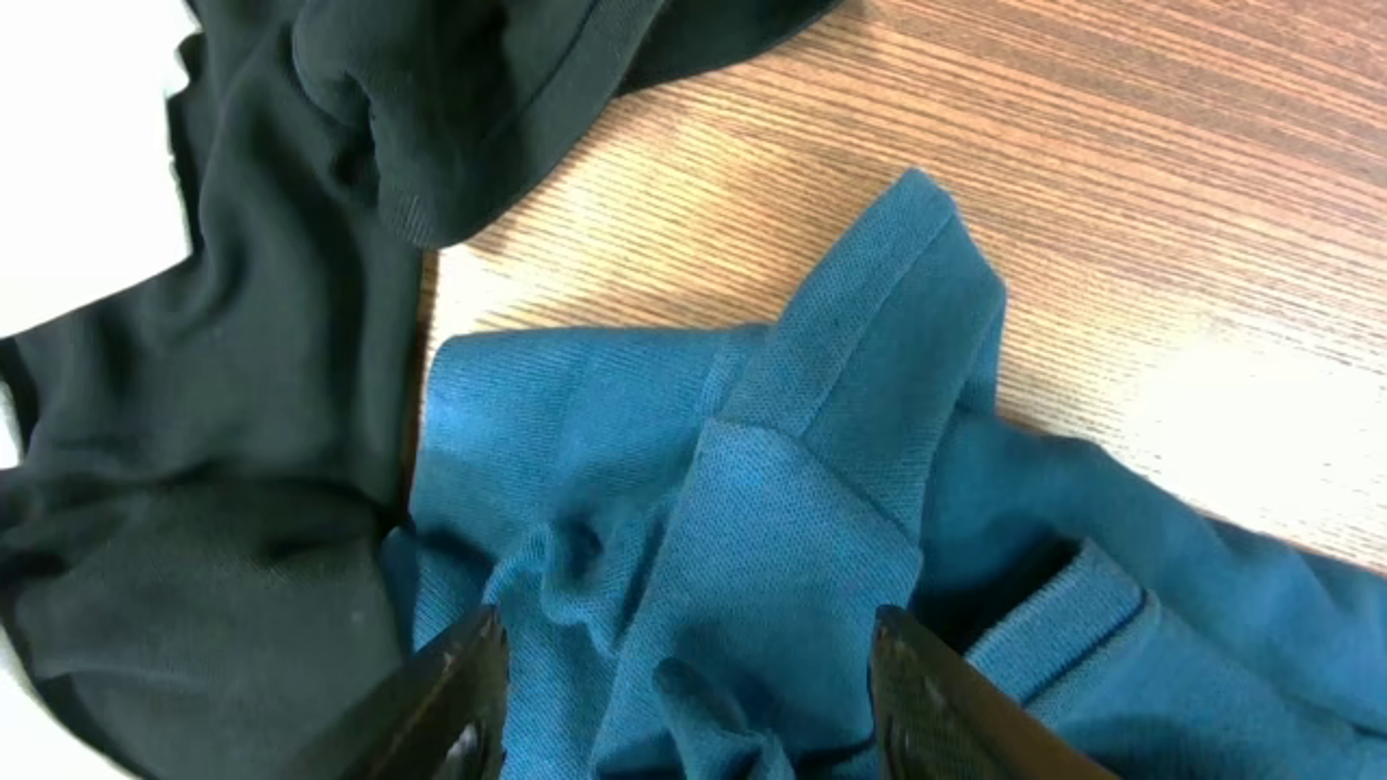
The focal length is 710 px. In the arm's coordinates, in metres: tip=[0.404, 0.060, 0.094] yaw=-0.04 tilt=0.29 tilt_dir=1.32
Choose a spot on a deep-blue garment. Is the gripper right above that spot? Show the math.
Deep-blue garment: pixel (696, 490)
Spot straight below the gripper: (674, 508)
Error right in the picture ≈ 0.004 m
Error up in the picture ≈ 0.004 m
Picture right, in the arm's axes = (cos(yaw), sin(yaw)) = (cos(-0.04), sin(-0.04)) = (0.999, -0.040)
Picture up, in the arm's axes = (-sin(yaw), cos(yaw)) = (0.040, 0.999)
Move = error right × picture right + error up × picture up = 0.004 × (0.999, -0.040) + 0.004 × (0.040, 0.999) = (0.004, 0.004) m
Target = tip + move = (0.404, 0.060) + (0.004, 0.004) = (0.408, 0.064) m
Distance to move = √(0.004² + 0.004²) = 0.006 m
Lined up (within 0.02 m)? 0.006 < 0.02, so yes
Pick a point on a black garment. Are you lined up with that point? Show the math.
Black garment: pixel (200, 495)
Spot straight below the gripper: (674, 508)
Error right in the picture ≈ -0.115 m
Error up in the picture ≈ -0.007 m
Picture right, in the arm's axes = (cos(yaw), sin(yaw)) = (cos(-0.04), sin(-0.04)) = (0.999, -0.040)
Picture up, in the arm's axes = (-sin(yaw), cos(yaw)) = (0.040, 0.999)
Move = error right × picture right + error up × picture up = -0.115 × (0.999, -0.040) + (-0.007) × (0.040, 0.999) = (-0.115, -0.002) m
Target = tip + move = (0.404, 0.060) + (-0.115, -0.002) = (0.289, 0.058) m
Distance to move = √((-0.115)² + (-0.002)²) = 0.115 m
Lined up (within 0.02 m)? 0.115 ≥ 0.02, so no
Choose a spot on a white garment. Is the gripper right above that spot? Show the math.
White garment: pixel (94, 226)
Spot straight below the gripper: (674, 508)
Error right in the picture ≈ -0.137 m
Error up in the picture ≈ 0.058 m
Picture right, in the arm's axes = (cos(yaw), sin(yaw)) = (cos(-0.04), sin(-0.04)) = (0.999, -0.040)
Picture up, in the arm's axes = (-sin(yaw), cos(yaw)) = (0.040, 0.999)
Move = error right × picture right + error up × picture up = -0.137 × (0.999, -0.040) + 0.058 × (0.040, 0.999) = (-0.135, 0.063) m
Target = tip + move = (0.404, 0.060) + (-0.135, 0.063) = (0.269, 0.123) m
Distance to move = √((-0.135)² + 0.063²) = 0.149 m
Lined up (within 0.02 m)? 0.149 ≥ 0.02, so no
